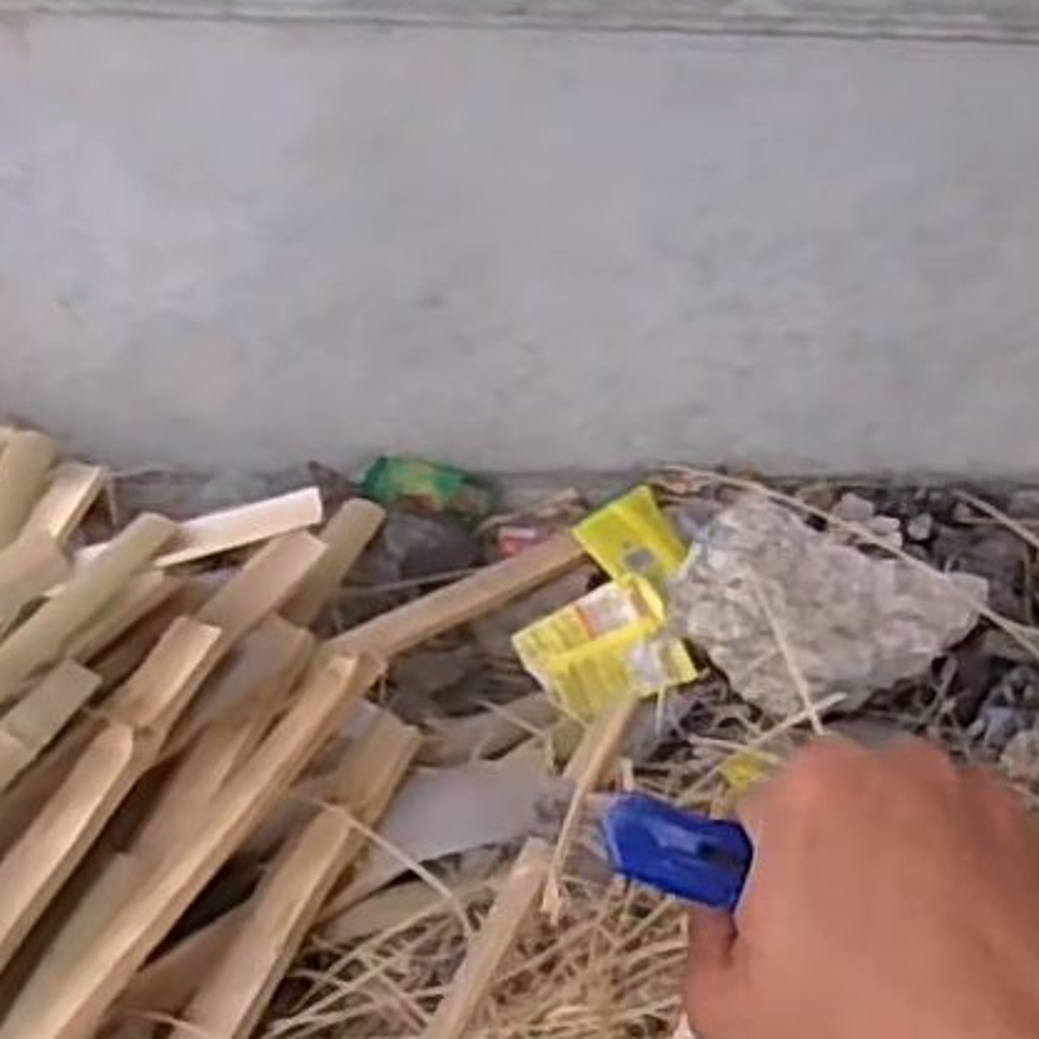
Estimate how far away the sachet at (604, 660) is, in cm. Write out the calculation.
Edges: (526, 674), (661, 601)
Real size ≈ 12.3 cm
Apparent size = √((661 - 526)² + (674 - 601)²) = 153 px
Focal length ≈ 1470 px
Distance = focal length × real size / apparent size = 1470 × 12.3 / 153 = 118.2 cm
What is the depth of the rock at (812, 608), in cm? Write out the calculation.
Edges: (690, 543), (955, 646)
Real size ≈ 22.5 cm
Apparent size = √((955 - 690)² + (646 - 543)²) = 284 px
Distance = focal length × real size / apparent size = 1470 × 22.5 / 284 = 116.5 cm
